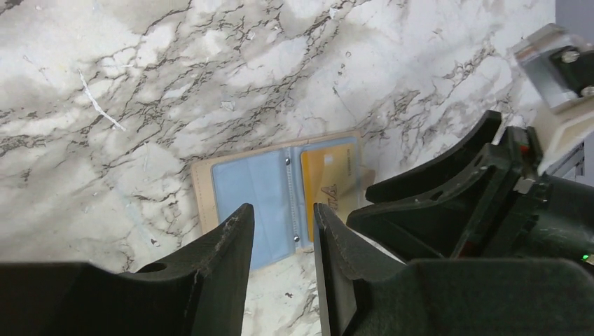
Relative to the end effector, the card holder @ (258, 180) falls on the left.
Measured at the fingertips, my distance to the gold credit card @ (330, 187) is 5.2 in.
The forward offset of the card holder @ (258, 180) from the gripper's fingertips along the gripper's axis is 2.9 in.
